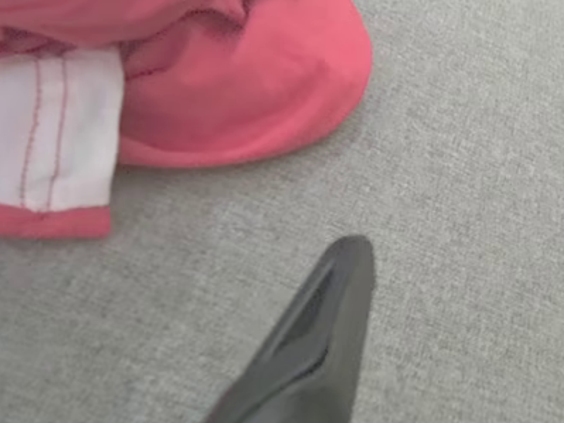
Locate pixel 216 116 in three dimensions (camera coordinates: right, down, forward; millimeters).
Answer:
(-16, -25, 195)

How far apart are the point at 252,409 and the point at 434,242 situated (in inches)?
5.37

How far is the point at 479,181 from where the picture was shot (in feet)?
0.74

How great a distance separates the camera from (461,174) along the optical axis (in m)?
0.23

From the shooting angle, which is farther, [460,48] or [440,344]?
[460,48]

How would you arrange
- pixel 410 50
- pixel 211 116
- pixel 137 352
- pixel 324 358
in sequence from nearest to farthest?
pixel 324 358 < pixel 137 352 < pixel 211 116 < pixel 410 50

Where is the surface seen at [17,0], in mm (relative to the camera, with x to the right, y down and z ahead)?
(-46, -38, 144)

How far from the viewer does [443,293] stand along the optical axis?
0.20m

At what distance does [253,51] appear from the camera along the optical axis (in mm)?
196

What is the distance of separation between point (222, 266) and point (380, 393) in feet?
0.17

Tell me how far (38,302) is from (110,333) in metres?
0.02

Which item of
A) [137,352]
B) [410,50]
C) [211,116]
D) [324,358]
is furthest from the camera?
[410,50]

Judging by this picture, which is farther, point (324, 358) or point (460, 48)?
point (460, 48)

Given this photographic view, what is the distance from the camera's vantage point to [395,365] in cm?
18.0

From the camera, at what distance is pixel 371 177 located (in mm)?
216

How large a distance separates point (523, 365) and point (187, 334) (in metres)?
0.09

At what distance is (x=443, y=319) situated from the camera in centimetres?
19.1

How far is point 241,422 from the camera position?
0.08 meters

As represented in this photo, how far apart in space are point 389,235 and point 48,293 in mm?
85

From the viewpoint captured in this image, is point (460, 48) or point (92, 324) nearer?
point (92, 324)

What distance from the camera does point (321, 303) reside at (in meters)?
0.09

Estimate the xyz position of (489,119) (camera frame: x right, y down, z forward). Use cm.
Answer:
(7.5, -3.4, 24.8)

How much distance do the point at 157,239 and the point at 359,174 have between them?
0.06m
